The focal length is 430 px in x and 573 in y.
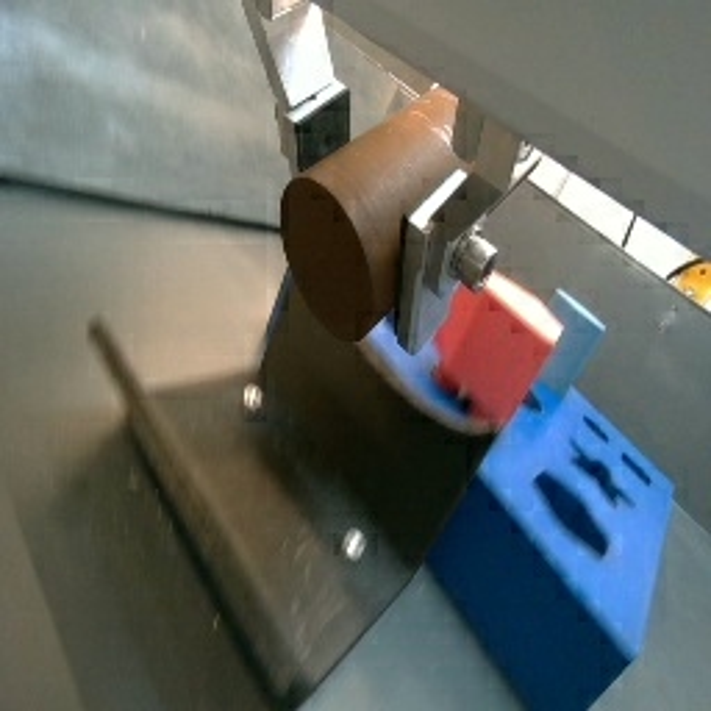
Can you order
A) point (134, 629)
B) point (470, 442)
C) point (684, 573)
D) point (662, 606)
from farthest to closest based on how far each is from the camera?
point (684, 573), point (662, 606), point (470, 442), point (134, 629)

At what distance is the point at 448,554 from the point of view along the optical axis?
21.0 centimetres

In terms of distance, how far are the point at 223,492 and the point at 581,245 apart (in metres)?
0.52

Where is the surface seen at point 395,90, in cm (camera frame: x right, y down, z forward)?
(7.3, -30.4, 65.8)

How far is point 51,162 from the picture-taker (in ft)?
0.89

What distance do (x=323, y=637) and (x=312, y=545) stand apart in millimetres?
31

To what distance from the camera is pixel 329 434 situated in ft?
0.73

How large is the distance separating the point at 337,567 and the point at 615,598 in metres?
0.12

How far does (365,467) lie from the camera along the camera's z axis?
21.1 cm

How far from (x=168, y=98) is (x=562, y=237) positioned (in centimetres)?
46.9

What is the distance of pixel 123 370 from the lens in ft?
0.49

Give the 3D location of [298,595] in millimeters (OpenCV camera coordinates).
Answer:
(-19, 68, 163)

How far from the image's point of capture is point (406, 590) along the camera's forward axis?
0.662ft

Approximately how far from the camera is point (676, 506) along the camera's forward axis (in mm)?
474

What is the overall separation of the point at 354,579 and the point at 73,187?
0.850 feet

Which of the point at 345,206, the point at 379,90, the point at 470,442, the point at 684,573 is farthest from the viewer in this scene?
the point at 379,90

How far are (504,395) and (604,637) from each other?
3.39 inches

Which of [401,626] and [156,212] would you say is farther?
[156,212]

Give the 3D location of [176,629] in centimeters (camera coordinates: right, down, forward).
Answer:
(-5.6, 6.7, 14.1)

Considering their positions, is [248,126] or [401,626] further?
[248,126]

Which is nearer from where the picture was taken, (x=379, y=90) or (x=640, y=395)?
(x=640, y=395)

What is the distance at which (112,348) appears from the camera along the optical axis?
15.5 cm

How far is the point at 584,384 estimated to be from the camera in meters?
0.53
